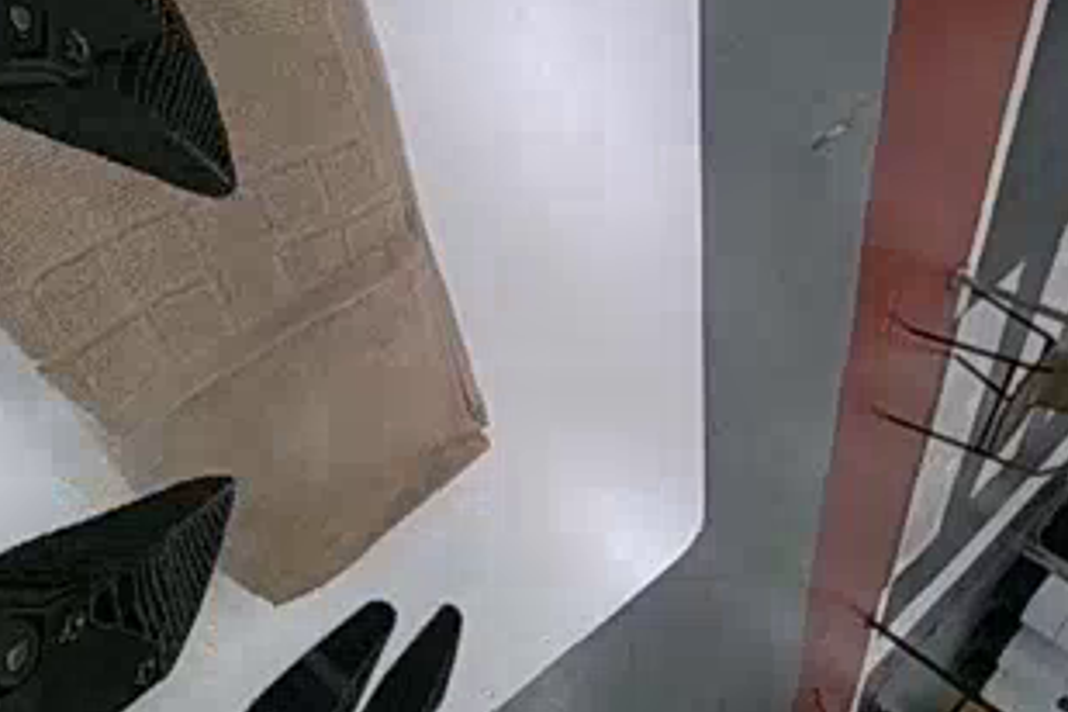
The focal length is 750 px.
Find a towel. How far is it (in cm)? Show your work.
Pixel: (236, 323)
Edge pixels: (53, 382), (390, 107)
Apparent span = sqrt((390 - 53)^2 + (382 - 107)^2) = 435 px
Actual span: about 17.3 cm
Depth = focal length * actual span / apparent span = 750 * 17.3 / 435 = 29.8 cm
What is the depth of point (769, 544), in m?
3.18
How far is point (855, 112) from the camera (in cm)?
207.7
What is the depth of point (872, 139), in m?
2.21
